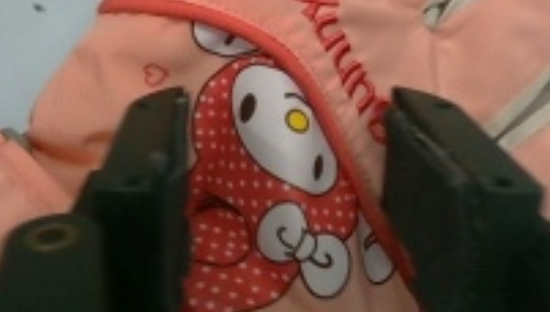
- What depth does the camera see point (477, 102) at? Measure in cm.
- ~10.3 cm
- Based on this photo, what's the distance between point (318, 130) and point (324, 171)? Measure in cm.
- ~0.7 cm
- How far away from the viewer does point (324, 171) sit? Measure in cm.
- ~9.3 cm
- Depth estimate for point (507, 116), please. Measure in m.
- ~0.104 m
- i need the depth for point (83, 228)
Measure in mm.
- ~66 mm
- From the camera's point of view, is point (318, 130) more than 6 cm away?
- yes
